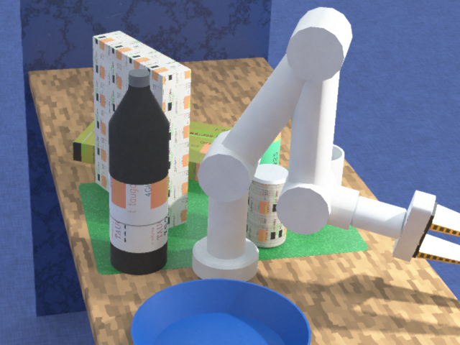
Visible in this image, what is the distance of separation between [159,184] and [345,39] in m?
0.35

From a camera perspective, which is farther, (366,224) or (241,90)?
(241,90)

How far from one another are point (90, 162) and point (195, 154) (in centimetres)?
19.6

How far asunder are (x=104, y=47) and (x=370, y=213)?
51.8cm

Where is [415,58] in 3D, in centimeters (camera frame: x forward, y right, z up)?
(424.5, 76.3, 47.0)

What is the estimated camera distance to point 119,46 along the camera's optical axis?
164.8 centimetres

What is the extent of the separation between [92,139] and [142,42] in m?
0.47

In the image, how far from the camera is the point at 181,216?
1.69m

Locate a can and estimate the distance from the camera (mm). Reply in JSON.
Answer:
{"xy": [264, 207], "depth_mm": 1601}

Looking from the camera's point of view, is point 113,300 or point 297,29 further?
point 113,300

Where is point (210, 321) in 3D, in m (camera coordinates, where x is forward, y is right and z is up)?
(1.453, -0.027, -0.210)

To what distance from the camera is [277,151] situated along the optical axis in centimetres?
171.9

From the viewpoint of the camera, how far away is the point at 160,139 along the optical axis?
146.6 centimetres

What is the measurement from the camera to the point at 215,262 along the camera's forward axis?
1532mm

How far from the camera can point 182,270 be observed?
157.3cm

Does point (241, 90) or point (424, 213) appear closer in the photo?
point (424, 213)

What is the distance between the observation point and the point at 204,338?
1.42m

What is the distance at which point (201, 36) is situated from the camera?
231.9cm
